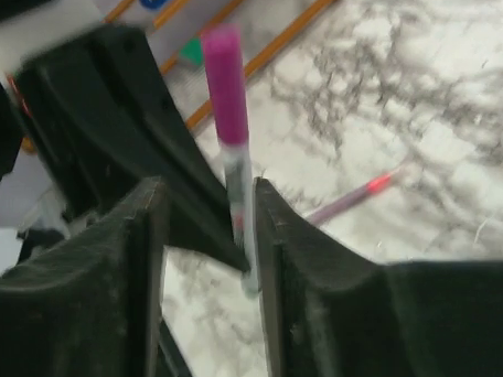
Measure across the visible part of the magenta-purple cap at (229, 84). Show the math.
Physical size ≈ 1.1 cm
Endpoints: (208, 87), (244, 83)
Size in the image = sqrt((244 - 208)^2 + (87 - 83)^2) = 36 px
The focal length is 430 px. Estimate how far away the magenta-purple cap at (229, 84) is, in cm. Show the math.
Distance = focal length * physical size / size in the image = 430 * 1.1 / 36 = 13.1 cm
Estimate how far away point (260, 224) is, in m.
0.122
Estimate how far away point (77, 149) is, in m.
0.196
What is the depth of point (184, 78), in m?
0.763
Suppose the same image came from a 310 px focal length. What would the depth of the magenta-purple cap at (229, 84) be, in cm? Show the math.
Distance = focal length * physical size / size in the image = 310 * 1.1 / 36 = 9.5 cm
